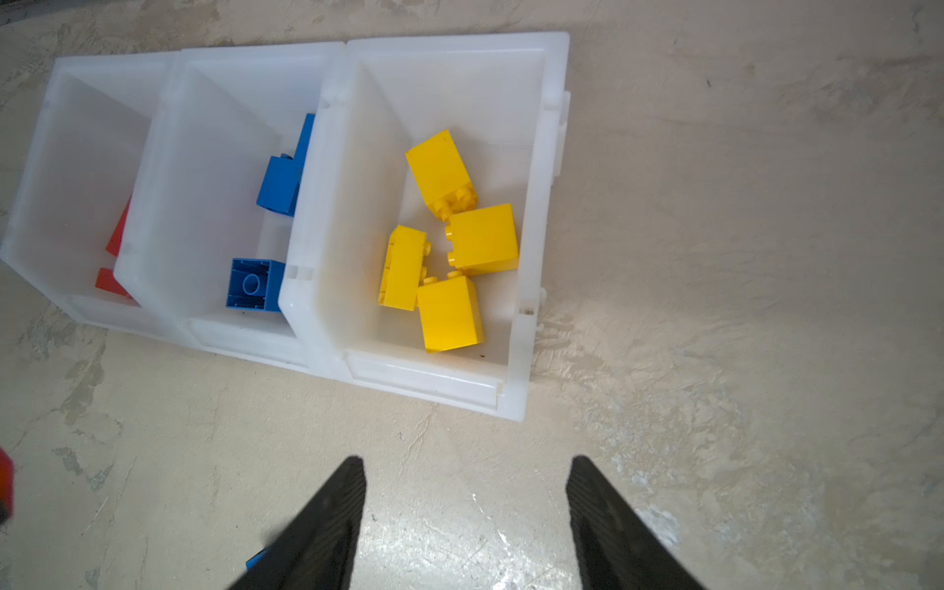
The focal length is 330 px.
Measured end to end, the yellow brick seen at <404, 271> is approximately 4.8 cm.
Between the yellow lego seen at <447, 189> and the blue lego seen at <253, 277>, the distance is 14.7 cm.
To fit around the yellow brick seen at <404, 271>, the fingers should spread 2.6 cm.
